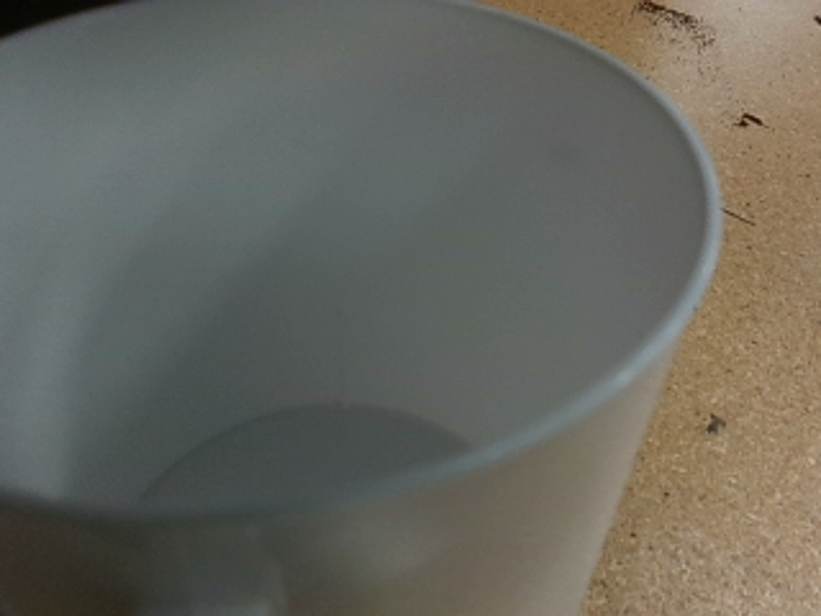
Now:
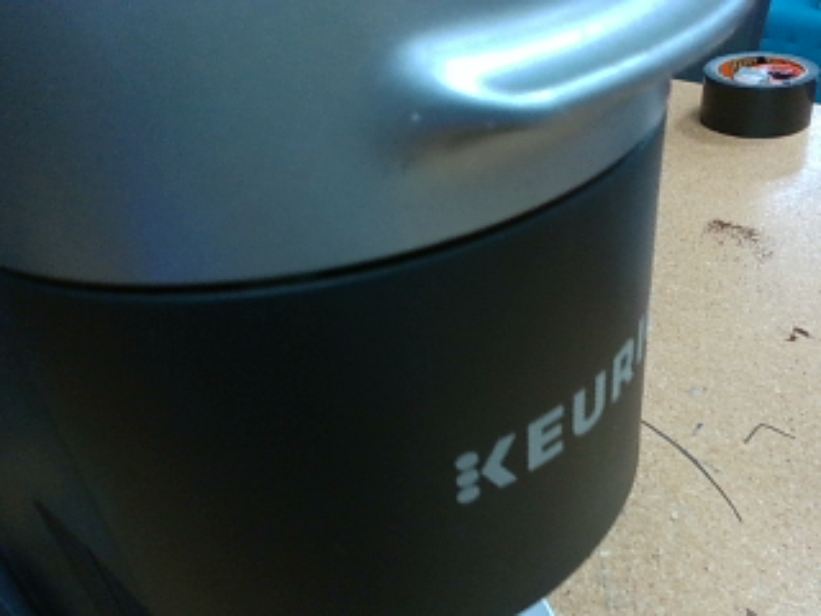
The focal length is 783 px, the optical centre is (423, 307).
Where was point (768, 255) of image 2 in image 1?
[708, 42]
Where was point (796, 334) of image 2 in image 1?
[746, 121]
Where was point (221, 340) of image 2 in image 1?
out of view
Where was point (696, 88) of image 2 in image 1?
out of view
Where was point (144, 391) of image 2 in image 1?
out of view
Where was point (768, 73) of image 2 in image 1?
out of view
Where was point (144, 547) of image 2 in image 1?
out of view
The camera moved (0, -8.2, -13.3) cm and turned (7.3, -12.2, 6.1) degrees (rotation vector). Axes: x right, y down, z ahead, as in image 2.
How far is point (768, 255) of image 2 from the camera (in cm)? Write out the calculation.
Match in image 1: (708, 42)
Lens distortion: small
Corrected for the turn = (708, 42) rotated by (-7.3, 12.2, -6.1) degrees = (872, 89)
Disparity in y = 89 - 255 = -166 px
Pixels from centre = 89 - 307 = -218 px
Depth = (focal length * move down - pixels from centre * move ahead) / disparity = (783 * (-8.2) - (-218) * (-13.3)) / (-166) = (-6420.6 - 2899.4) / (-166) = -9320 / (-166) = 56.1 cm
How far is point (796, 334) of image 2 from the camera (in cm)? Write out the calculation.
Match in image 1: (746, 121)
Lens distortion: small
Corrected for the turn = (746, 121) rotated by (-7.3, 12.2, -6.1) degrees = (932, 163)
Disparity in y = 163 - 334 = -171 px
Pixels from centre = 163 - 307 = -144 px
Depth = (focal length * move down - pixels from centre * move ahead) / disparity = (783 * (-8.2) - (-144) * (-13.3)) / (-171) = (-6420.6 - 1915.2) / (-171) = -8335.8 / (-171) = 48.7 cm
